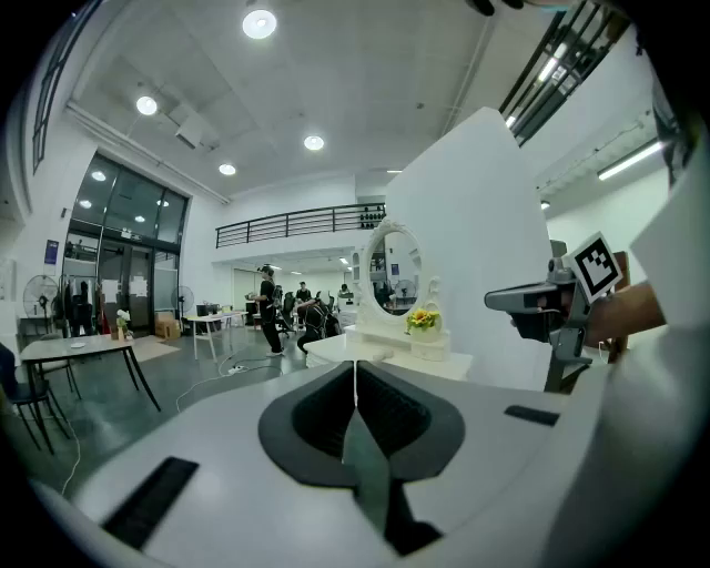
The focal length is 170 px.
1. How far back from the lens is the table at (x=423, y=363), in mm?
about 737 mm
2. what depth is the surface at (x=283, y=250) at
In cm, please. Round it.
about 473 cm
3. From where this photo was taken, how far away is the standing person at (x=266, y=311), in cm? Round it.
about 280 cm
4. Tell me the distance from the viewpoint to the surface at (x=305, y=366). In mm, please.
about 2330 mm
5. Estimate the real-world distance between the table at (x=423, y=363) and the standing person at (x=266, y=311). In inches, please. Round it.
about 111 in
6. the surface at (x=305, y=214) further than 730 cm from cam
no
